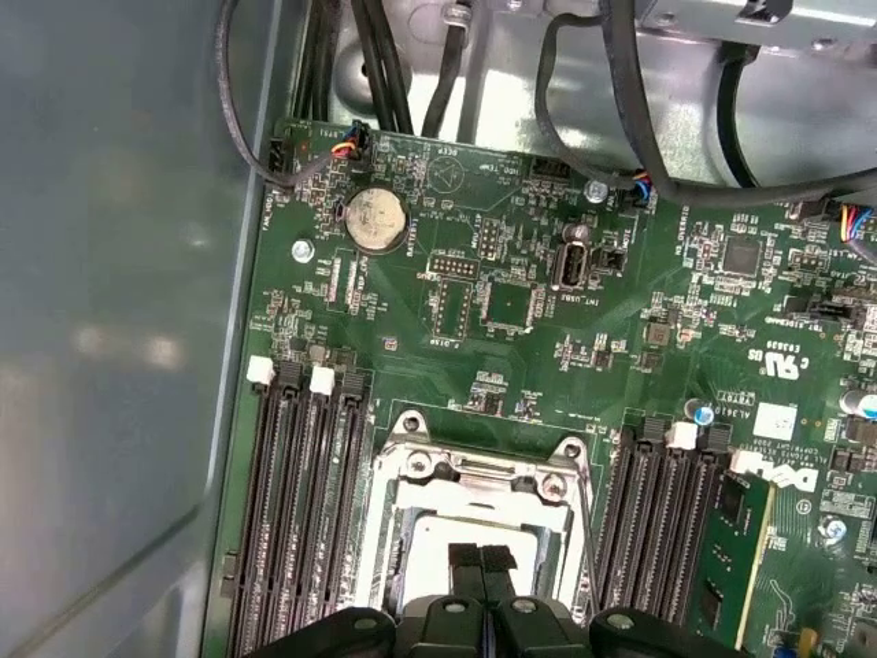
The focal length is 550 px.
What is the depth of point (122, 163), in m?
0.114
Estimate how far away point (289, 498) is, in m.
0.188
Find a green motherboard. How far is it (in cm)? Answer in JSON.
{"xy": [522, 305], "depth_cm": 18.4}
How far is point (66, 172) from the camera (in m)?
0.098
